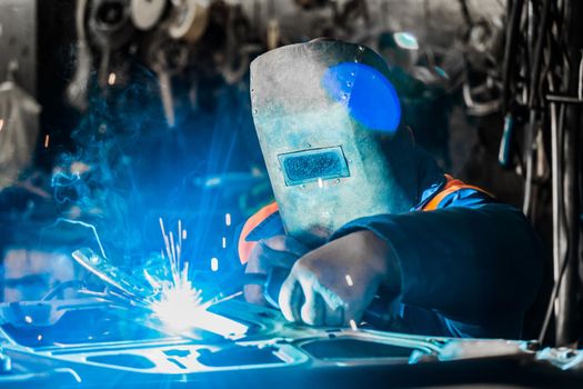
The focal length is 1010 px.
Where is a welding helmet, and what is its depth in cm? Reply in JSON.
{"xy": [331, 137], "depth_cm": 165.3}
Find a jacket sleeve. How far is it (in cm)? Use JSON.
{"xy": [464, 258], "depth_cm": 161.1}
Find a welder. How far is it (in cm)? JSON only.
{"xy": [374, 208], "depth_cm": 171.1}
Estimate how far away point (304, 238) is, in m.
1.733
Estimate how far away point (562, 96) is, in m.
2.009
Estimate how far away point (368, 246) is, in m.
1.542
